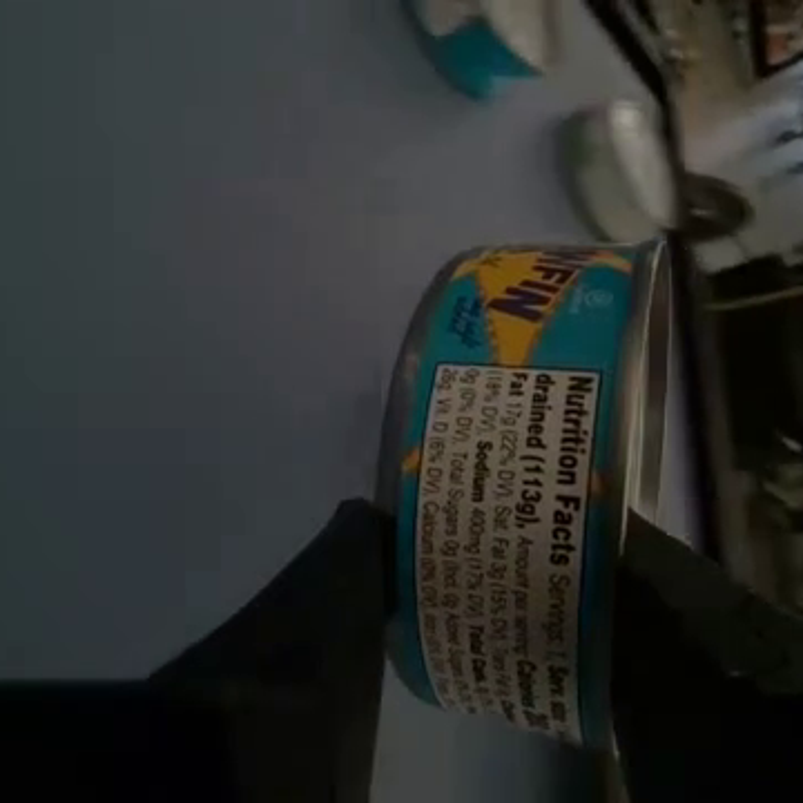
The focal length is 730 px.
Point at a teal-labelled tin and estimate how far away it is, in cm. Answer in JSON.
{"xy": [525, 400], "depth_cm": 9.3}
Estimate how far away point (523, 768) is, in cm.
26.8
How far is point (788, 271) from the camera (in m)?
2.402
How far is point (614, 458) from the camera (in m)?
0.088
